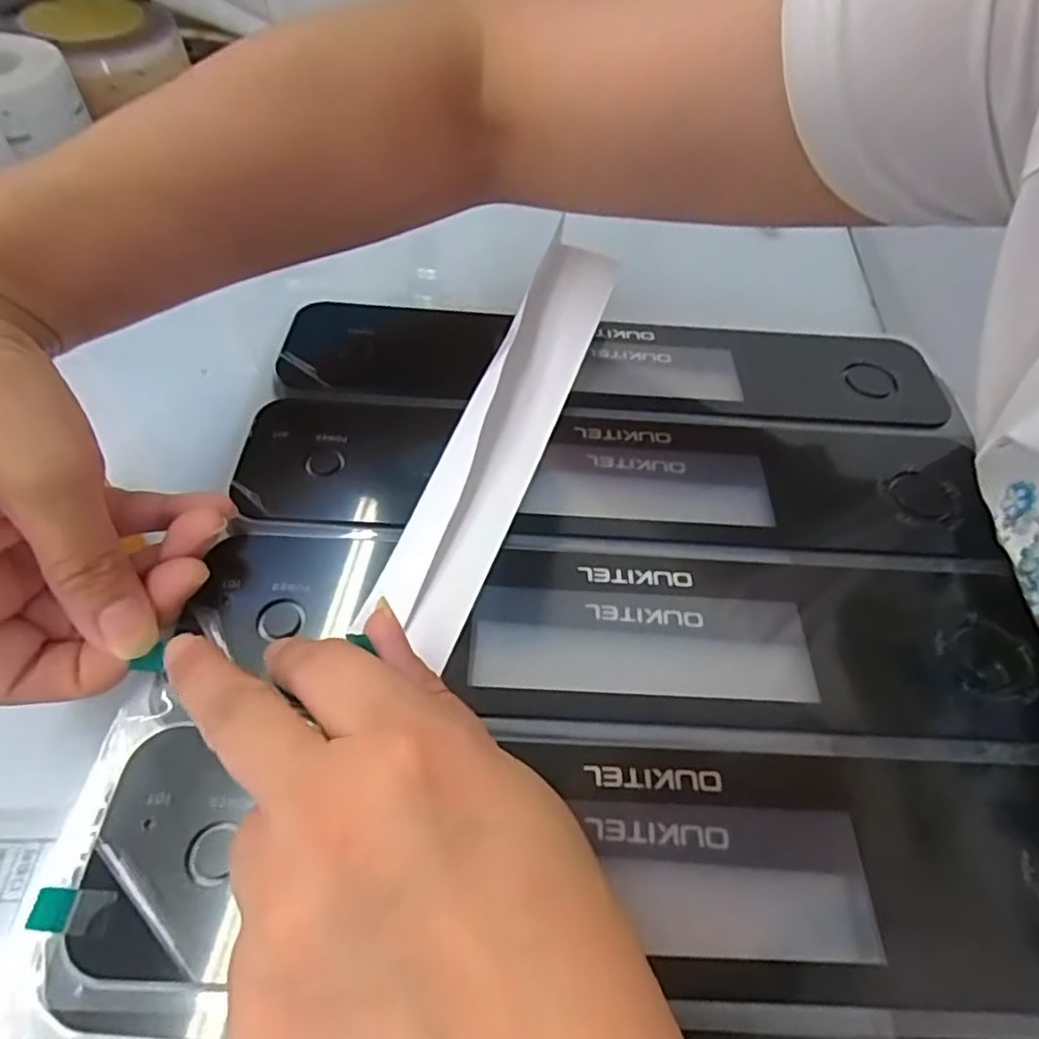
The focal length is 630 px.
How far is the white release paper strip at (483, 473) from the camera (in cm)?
26.7
